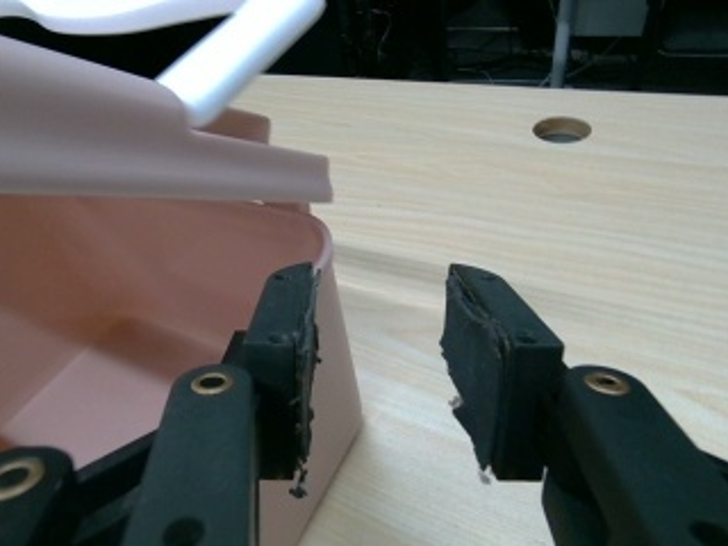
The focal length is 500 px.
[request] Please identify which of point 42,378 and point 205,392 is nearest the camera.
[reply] Of the two, point 42,378 and point 205,392, the one nearest the camera is point 205,392.
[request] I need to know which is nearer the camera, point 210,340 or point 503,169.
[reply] When point 210,340 and point 503,169 are compared by distance to the camera, the closer is point 210,340.
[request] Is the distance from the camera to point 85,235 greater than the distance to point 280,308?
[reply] yep
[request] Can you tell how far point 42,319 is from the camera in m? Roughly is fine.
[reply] The z-distance from the camera to point 42,319 is 0.31 m.
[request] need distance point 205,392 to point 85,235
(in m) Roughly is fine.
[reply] Point 205,392 and point 85,235 sit about 0.28 m from each other.
